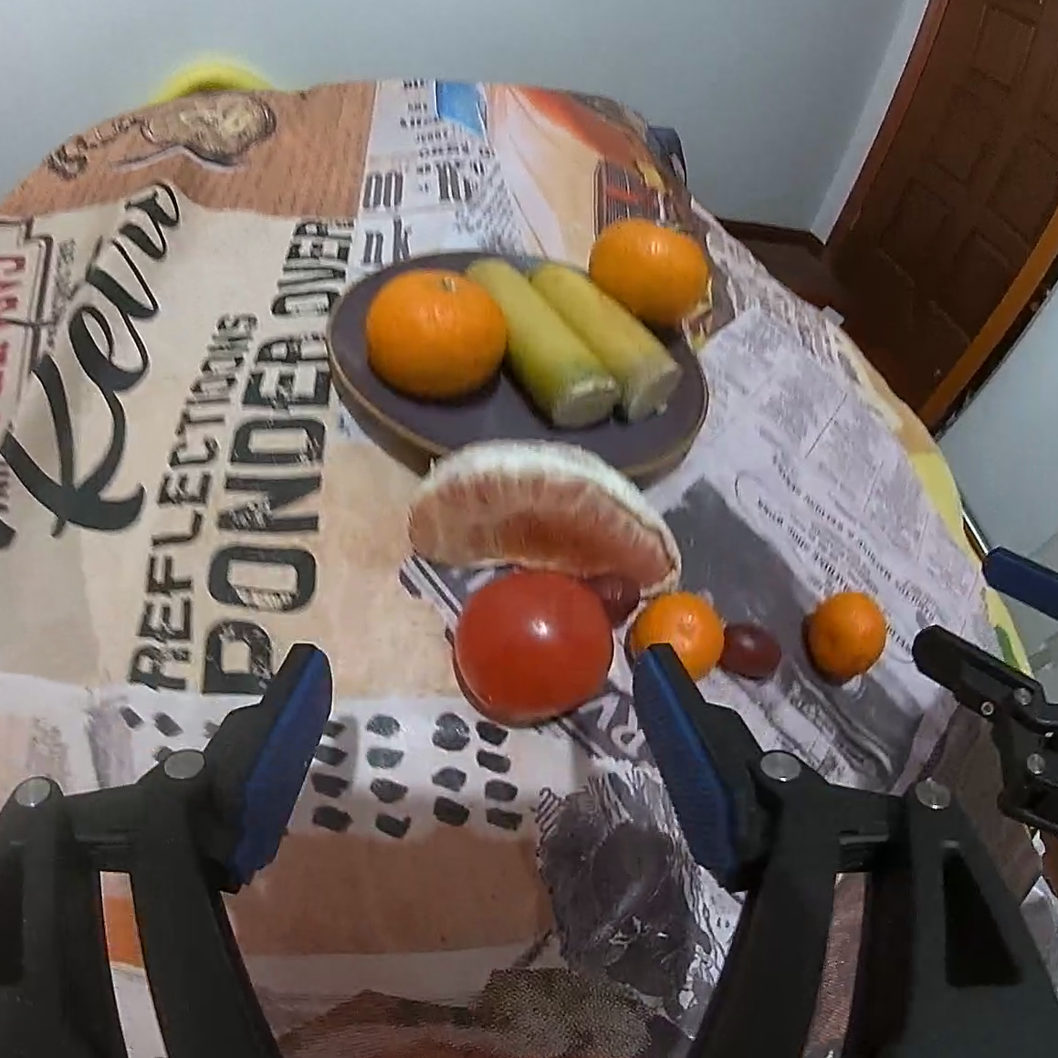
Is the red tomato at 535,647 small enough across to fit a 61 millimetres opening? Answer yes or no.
Yes
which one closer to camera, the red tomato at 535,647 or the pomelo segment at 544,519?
The red tomato
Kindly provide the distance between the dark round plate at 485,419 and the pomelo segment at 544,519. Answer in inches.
2.8 inches
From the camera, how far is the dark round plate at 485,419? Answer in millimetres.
248 millimetres
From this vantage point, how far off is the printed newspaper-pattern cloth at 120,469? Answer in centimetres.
20.7 centimetres
